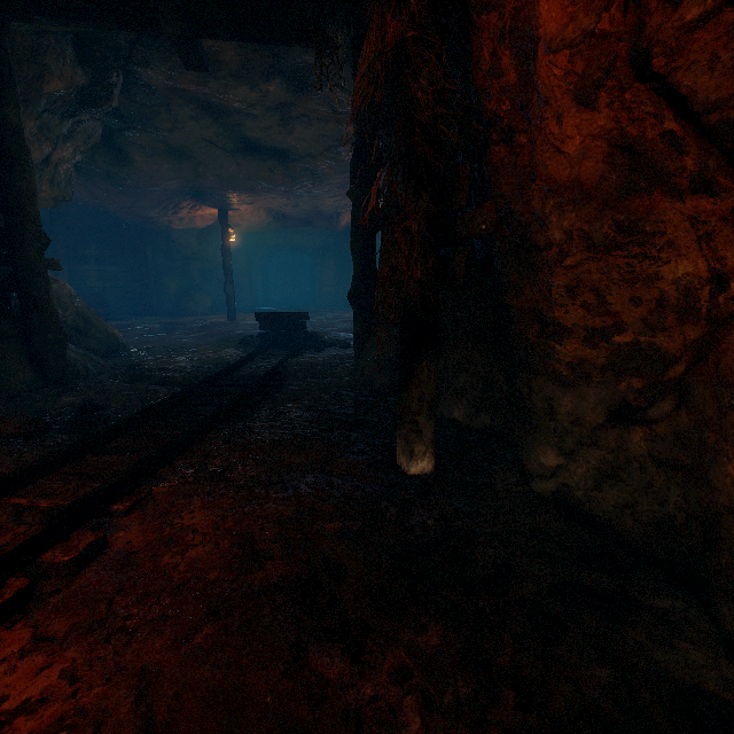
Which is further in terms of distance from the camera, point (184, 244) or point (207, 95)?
point (184, 244)

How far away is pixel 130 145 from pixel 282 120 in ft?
13.4

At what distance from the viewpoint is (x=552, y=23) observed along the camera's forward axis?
149cm

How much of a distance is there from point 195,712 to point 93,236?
23007 millimetres

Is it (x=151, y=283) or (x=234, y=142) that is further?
(x=151, y=283)

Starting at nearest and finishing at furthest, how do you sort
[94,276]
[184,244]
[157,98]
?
[157,98]
[94,276]
[184,244]

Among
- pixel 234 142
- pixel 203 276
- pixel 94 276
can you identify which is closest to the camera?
pixel 234 142

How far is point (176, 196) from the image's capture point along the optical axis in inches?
550

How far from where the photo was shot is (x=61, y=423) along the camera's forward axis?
370 cm

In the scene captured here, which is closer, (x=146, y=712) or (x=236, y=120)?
(x=146, y=712)

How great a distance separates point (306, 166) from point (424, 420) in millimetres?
10176

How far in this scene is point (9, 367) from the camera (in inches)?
169

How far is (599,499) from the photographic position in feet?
6.75

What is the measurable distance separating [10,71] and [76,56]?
7.23 ft

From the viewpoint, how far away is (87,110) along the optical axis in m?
6.61

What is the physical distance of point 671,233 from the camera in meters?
1.46

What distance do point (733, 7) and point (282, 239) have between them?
2687cm

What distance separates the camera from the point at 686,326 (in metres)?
1.52

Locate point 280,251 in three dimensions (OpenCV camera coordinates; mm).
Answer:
(-7340, -9770, 31109)

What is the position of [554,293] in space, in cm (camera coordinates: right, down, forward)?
(101, -40, 198)

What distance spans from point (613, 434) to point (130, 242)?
75.9 ft

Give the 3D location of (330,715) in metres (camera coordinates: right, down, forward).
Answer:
(-0.12, 1.18, 1.25)

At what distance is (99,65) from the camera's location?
5875 millimetres
